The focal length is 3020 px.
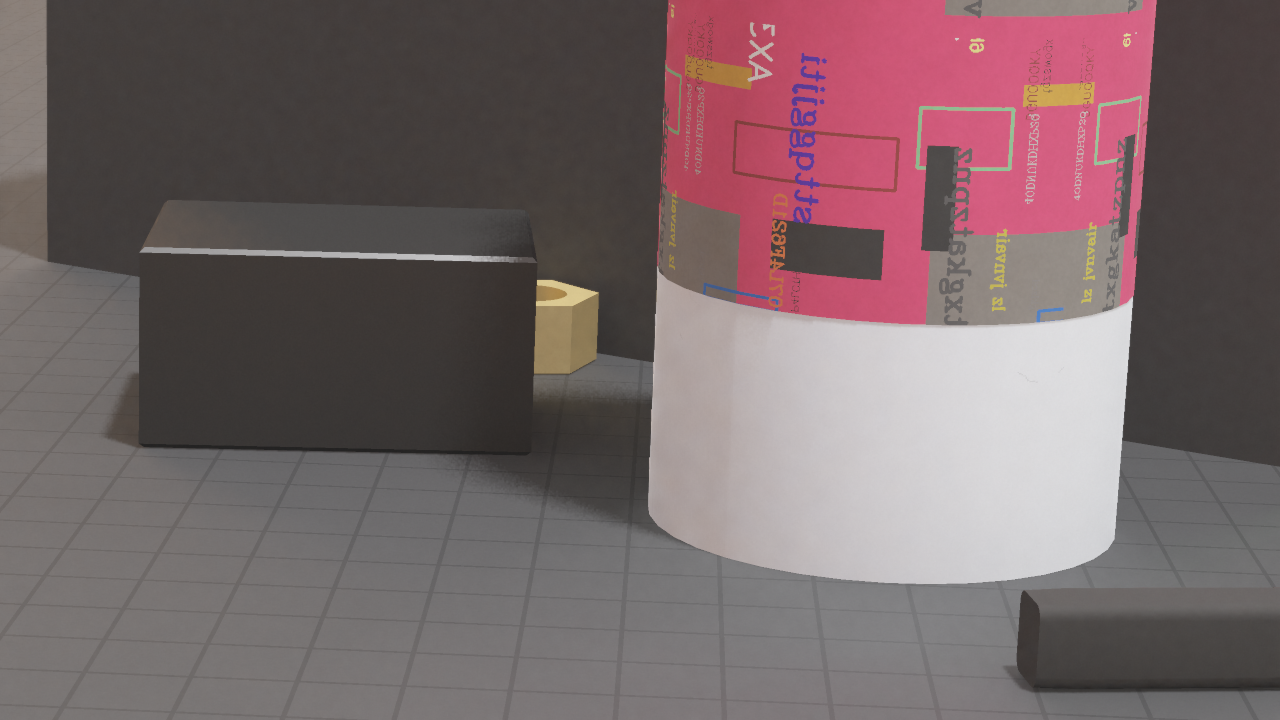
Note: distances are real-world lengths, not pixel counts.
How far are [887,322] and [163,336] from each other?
0.134 m

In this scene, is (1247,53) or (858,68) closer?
(858,68)

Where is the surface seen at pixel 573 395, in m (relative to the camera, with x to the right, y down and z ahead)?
(-0.013, 0.007, 0.568)

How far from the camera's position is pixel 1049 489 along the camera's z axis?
1.510 feet

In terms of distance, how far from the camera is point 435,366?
0.517 meters

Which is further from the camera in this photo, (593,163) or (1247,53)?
(593,163)

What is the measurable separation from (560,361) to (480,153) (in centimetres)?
5.3

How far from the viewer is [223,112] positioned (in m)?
0.642

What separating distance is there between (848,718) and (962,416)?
0.071 m

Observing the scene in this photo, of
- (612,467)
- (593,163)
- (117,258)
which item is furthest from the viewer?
(117,258)

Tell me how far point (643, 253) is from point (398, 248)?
0.088 meters

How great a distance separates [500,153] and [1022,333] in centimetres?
18.2

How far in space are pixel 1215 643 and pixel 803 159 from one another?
0.309 feet

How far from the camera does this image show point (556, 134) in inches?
23.64

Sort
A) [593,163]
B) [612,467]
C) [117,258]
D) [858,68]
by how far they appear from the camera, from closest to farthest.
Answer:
1. [858,68]
2. [612,467]
3. [593,163]
4. [117,258]

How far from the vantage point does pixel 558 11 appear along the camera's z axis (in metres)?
0.595

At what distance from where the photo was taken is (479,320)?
515 millimetres

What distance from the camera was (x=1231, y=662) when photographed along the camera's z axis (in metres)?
0.411

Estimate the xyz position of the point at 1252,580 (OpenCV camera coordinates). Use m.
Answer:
(0.094, 0.034, 0.465)

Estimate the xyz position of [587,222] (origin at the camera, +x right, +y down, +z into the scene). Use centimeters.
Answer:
(-1.0, -2.7, 60.0)

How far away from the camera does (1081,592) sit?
0.412 m

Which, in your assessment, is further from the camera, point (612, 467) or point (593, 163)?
point (593, 163)

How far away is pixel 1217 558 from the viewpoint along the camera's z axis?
0.476 metres
